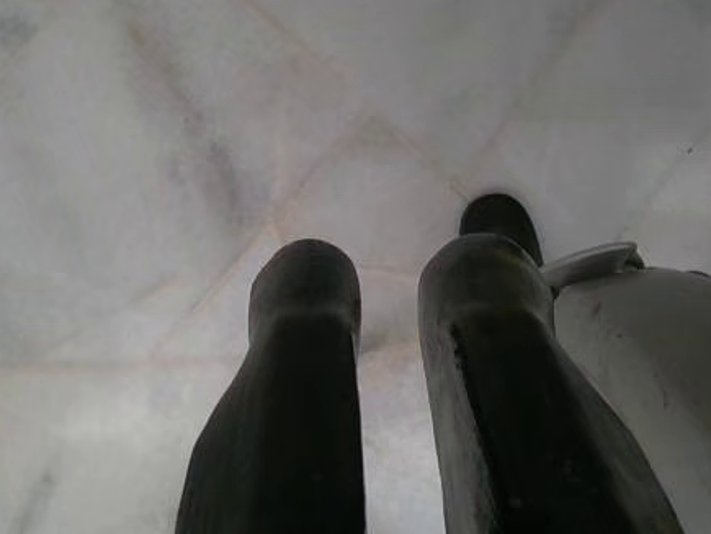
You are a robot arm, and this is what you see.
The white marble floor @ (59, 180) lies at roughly 61 cm from the camera.
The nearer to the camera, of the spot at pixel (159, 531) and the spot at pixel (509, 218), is the spot at pixel (509, 218).
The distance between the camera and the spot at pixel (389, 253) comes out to 59 cm.
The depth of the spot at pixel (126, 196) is 60 cm.
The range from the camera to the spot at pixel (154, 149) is 59 cm.
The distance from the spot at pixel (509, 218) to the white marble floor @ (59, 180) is 41 cm.
